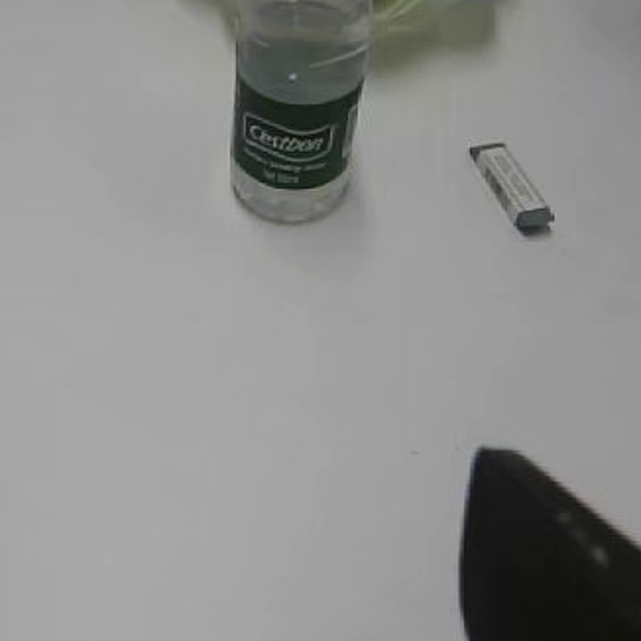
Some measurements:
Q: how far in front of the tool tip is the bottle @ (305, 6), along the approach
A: 308 millimetres ahead.
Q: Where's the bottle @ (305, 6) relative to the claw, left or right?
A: For the bottle @ (305, 6), it's right.
